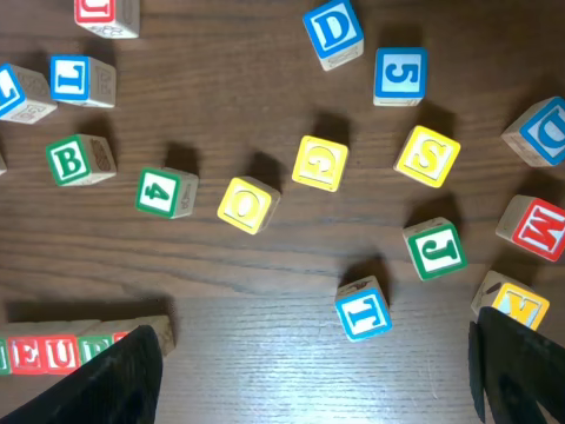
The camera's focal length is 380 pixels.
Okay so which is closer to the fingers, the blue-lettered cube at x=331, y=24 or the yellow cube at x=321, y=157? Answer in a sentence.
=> Comparing distances from the fingertips to the blue-lettered cube at x=331, y=24 and to the yellow cube at x=321, y=157, the shorter one belongs to the yellow cube.
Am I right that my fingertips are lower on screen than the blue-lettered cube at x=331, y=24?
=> Yes.
